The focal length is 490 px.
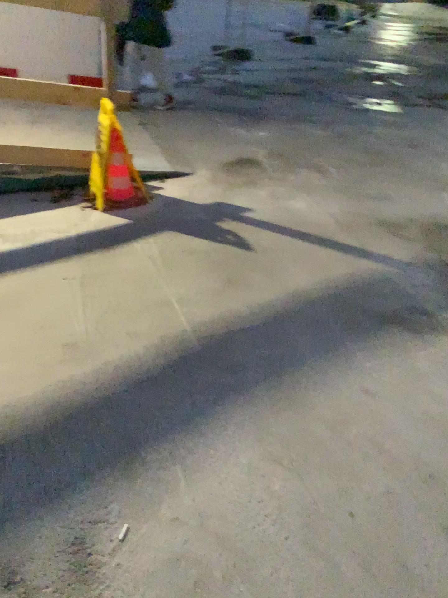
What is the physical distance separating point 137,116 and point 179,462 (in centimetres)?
416

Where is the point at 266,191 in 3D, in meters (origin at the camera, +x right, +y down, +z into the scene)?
(0.31, -0.73, 3.56)

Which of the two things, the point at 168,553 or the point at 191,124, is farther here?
the point at 191,124

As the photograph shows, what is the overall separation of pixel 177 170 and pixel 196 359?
2.12 metres

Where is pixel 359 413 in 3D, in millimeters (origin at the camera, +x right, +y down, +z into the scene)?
(498, 441, 1800)

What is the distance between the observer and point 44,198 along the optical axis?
331 cm

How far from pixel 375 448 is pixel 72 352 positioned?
1.23 m

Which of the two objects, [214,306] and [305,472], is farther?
[214,306]

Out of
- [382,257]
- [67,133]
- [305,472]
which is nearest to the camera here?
[305,472]

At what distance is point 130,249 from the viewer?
2.78m

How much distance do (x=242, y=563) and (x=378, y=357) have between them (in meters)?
1.05

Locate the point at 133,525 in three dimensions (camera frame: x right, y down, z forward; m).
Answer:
(-0.26, 0.67, 1.42)

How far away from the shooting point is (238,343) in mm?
2109

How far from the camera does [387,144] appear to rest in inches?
185

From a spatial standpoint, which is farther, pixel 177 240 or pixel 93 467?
pixel 177 240

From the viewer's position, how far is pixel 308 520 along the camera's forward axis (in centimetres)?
144

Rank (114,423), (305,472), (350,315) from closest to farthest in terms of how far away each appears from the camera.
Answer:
1. (305,472)
2. (114,423)
3. (350,315)

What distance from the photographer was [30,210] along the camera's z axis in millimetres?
3160

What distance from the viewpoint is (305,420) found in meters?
1.76

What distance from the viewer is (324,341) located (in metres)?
2.15

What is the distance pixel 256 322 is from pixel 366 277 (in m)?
0.75

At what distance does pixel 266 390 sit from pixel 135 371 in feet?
1.71

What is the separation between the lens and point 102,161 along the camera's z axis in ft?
10.2
